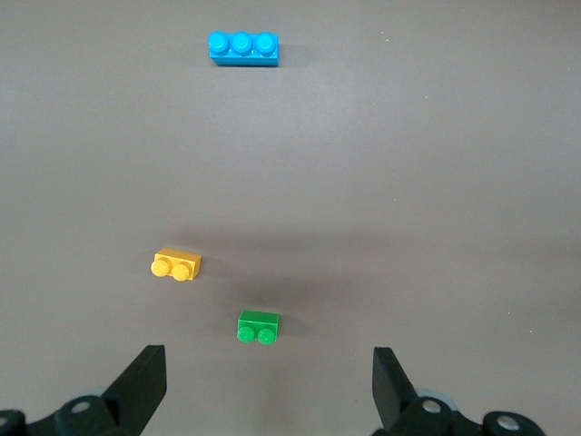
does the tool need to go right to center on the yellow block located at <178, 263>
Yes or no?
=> no
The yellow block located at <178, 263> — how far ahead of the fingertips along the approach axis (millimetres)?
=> 364 millimetres
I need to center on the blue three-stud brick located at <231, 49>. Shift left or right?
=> left
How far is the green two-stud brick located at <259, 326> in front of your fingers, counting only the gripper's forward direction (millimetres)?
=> 375 millimetres
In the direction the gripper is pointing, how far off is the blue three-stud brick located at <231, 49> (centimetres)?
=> 33.2 centimetres
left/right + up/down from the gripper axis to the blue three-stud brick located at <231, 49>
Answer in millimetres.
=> left 74 millimetres / up 267 millimetres
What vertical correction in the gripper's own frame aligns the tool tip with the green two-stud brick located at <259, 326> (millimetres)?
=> down 134 millimetres
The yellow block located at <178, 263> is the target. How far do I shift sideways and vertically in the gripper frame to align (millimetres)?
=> left 164 millimetres / down 33 millimetres
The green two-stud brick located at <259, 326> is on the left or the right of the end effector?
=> left
